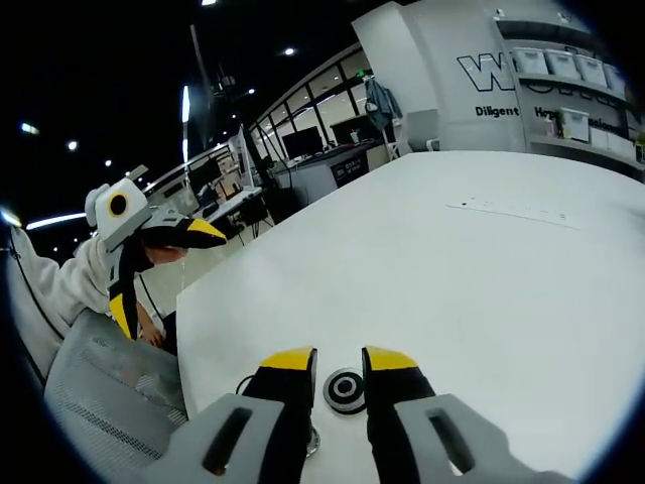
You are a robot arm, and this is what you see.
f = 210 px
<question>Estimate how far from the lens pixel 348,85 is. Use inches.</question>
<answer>117.0 in</answer>
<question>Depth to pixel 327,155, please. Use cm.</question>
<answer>227.2 cm</answer>
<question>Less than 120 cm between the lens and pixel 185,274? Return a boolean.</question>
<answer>False</answer>
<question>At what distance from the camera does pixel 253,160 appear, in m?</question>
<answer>0.723 m</answer>
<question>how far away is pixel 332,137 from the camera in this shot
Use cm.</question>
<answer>393.9 cm</answer>
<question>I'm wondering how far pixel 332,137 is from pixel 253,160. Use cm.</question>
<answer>375.5 cm</answer>
